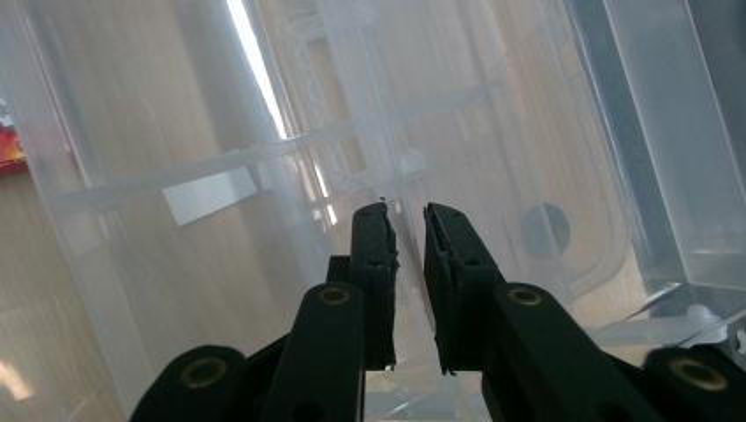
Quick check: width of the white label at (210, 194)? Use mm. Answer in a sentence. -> In reality, the white label at (210, 194) is 21 mm wide.
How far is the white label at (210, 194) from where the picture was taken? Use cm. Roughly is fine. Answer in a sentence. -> The white label at (210, 194) has a depth from the camera of 24 cm.
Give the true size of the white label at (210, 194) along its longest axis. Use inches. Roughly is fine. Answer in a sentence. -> The physical length of the white label at (210, 194) comes to roughly 2 in.
